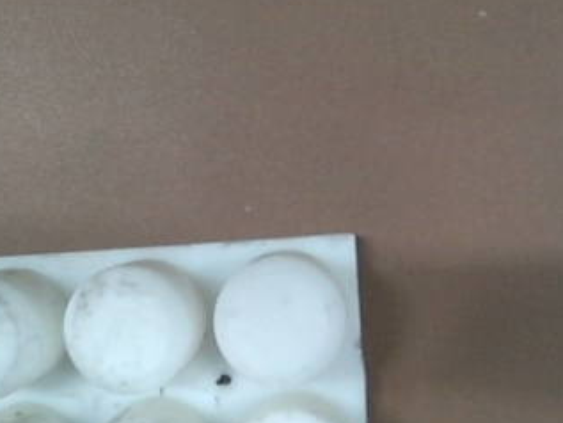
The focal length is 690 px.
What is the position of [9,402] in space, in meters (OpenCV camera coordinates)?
(-0.064, 0.045, 0.162)

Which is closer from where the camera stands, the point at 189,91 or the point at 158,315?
the point at 158,315

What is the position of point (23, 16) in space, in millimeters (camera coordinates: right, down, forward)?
(-62, -47, 166)

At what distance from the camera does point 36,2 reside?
16.6cm

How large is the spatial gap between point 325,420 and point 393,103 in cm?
7.1

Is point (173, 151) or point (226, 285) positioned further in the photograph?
point (173, 151)

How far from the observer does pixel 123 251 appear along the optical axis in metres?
0.160

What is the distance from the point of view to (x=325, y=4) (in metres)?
0.158

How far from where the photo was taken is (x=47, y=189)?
16.6cm

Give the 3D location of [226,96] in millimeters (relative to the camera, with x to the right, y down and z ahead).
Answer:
(-13, -27, 161)

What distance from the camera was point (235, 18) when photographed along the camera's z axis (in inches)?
6.31

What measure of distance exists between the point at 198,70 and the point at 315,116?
1.16 inches

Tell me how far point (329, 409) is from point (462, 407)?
0.105ft

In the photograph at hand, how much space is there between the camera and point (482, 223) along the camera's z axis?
0.508 feet

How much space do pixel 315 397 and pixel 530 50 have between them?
3.59 inches

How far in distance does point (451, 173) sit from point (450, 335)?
1.45 inches

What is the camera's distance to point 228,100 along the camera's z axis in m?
0.161

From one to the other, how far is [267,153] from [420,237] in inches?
1.58

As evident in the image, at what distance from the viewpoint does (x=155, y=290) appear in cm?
14.2

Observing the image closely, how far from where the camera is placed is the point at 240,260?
156 mm

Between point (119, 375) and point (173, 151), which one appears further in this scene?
point (173, 151)
